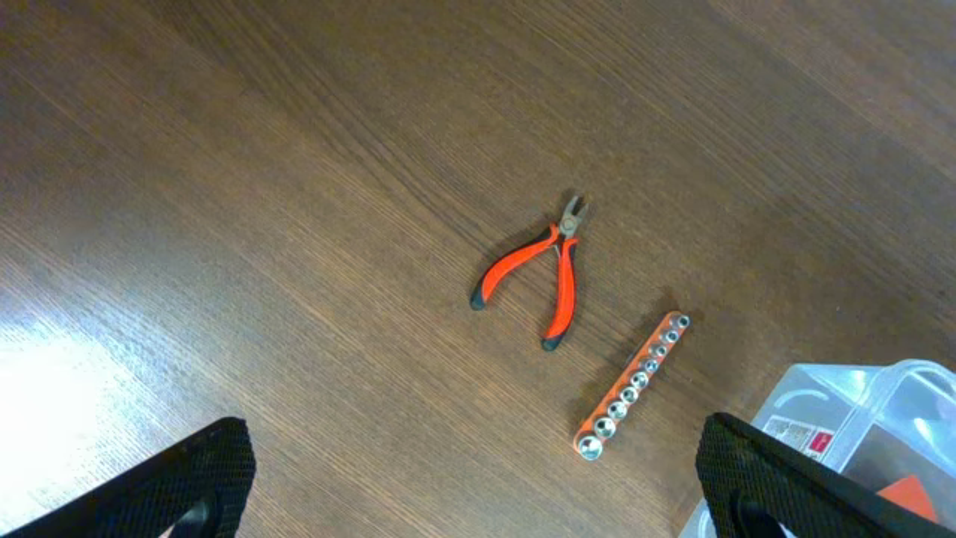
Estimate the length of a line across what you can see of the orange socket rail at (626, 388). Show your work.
Actual span ≈ 11.8 cm
Edge pixels: (581, 454), (679, 312)
Span in the image = √((679 − 581)² + (454 − 312)²) = 173 px
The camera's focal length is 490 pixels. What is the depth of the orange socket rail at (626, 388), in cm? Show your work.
Distance = focal length × actual span ÷ span in the image = 490 × 11.8 ÷ 173 = 33.4 cm
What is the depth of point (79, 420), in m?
0.33
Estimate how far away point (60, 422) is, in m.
0.33
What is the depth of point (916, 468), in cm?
34.5
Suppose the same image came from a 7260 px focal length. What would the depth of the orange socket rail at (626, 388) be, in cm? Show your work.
Distance = focal length × actual span ÷ span in the image = 7260 × 11.8 ÷ 173 = 495.2 cm
